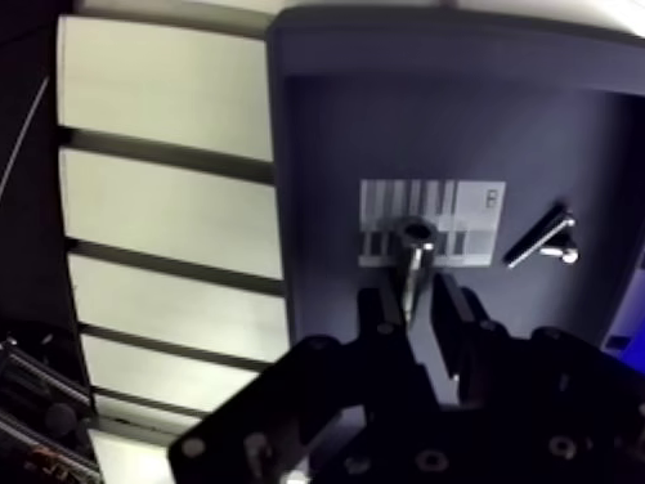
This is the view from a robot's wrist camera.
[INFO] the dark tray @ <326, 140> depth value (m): 0.153
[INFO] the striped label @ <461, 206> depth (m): 0.166
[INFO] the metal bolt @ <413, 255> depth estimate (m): 0.160
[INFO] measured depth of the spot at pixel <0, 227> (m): 1.333
